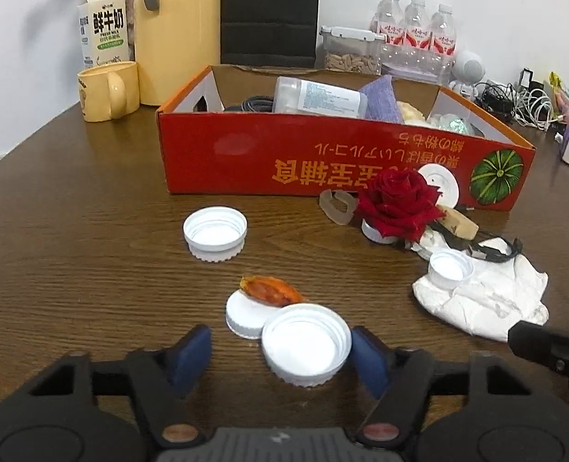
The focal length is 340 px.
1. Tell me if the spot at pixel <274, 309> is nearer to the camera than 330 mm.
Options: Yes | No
Yes
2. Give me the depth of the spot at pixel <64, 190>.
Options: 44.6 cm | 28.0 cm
28.0 cm
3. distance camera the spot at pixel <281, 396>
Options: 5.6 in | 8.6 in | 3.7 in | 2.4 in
5.6 in
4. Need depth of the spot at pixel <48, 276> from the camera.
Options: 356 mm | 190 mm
190 mm
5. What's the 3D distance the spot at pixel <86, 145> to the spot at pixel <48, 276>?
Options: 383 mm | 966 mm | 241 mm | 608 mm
241 mm
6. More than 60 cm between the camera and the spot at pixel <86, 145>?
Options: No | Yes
No
